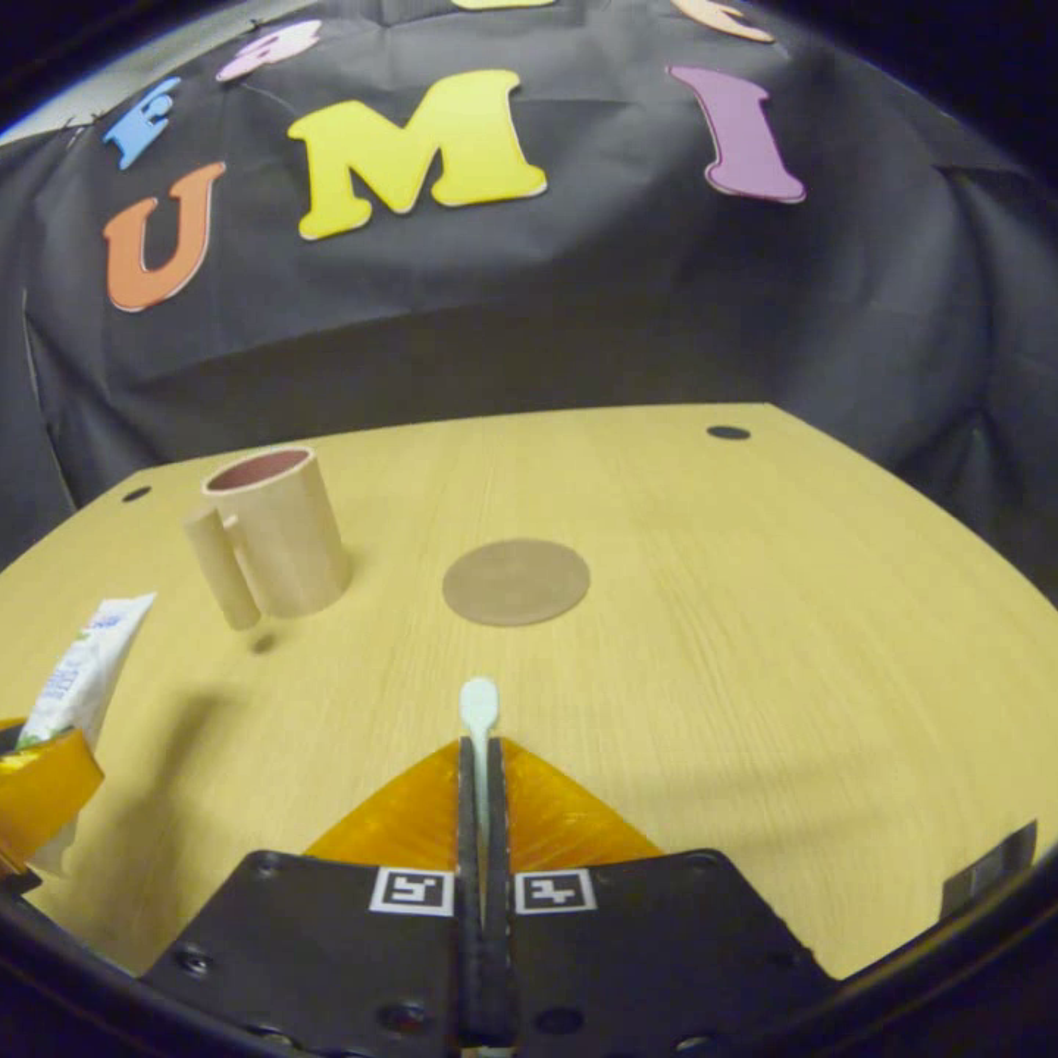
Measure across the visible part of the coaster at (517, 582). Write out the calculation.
True size ≈ 9.5 cm
Edges: (443, 582), (589, 582)
Size in the image = 589 - 443 = 146 px
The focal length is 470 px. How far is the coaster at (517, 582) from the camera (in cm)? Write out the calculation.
Depth = focal length · true size / size in the image = 470 · 9.5 / 146 = 30.6 cm
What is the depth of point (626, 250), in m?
0.480
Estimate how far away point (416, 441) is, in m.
0.593
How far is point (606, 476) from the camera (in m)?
0.433
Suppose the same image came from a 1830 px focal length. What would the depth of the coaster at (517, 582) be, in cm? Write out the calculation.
Depth = focal length · true size / size in the image = 1830 · 9.5 / 146 = 119.1 cm
